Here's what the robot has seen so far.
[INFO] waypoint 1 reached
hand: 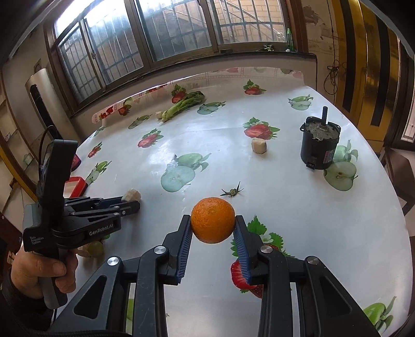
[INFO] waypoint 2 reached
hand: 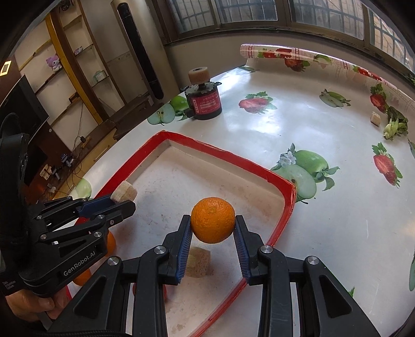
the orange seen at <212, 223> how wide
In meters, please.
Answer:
0.031 m
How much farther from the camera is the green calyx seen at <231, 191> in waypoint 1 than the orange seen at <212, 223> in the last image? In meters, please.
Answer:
0.113 m
